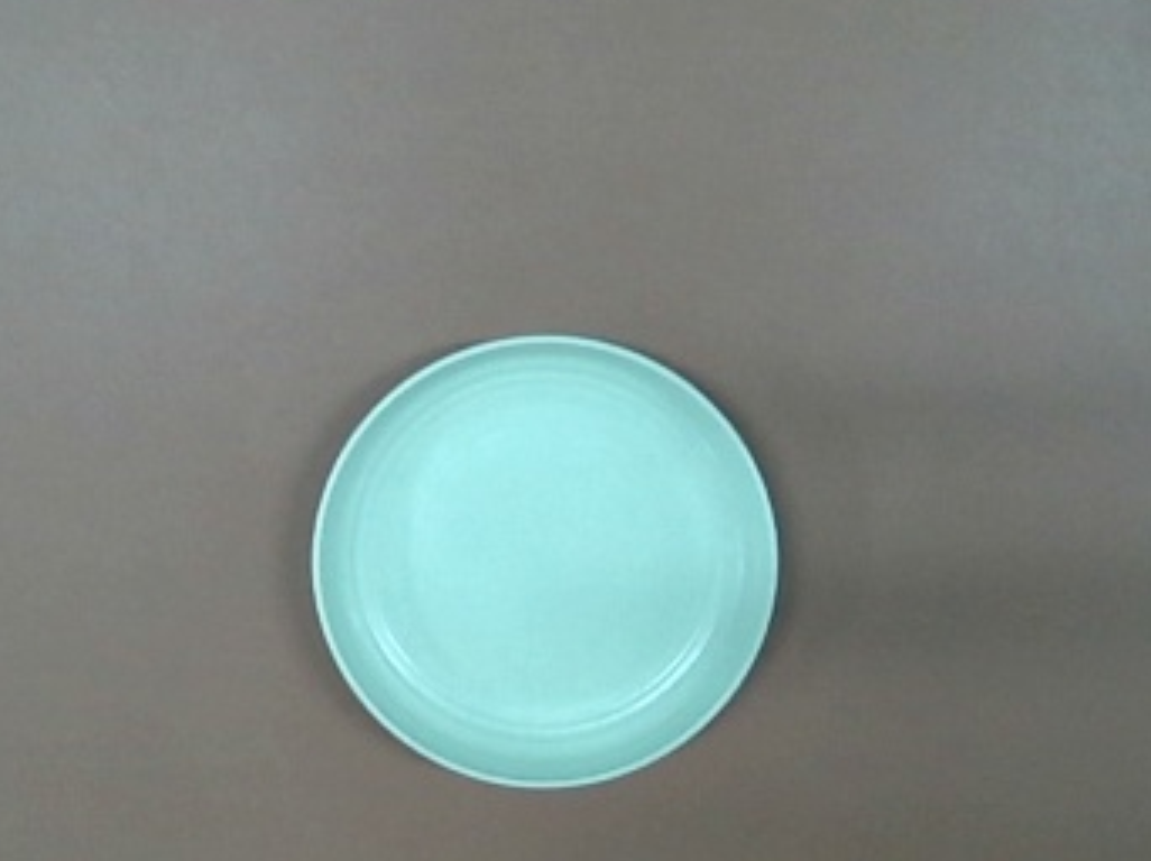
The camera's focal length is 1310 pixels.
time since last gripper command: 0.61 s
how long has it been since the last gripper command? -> it's been 0.61 s since the last gripper command.
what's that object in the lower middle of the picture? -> it's an empty plate.
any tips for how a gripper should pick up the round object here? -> grip it gently by the raised rim and keep it level as you lift.
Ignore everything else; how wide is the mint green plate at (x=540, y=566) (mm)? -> 203
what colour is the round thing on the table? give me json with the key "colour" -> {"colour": "mint green"}
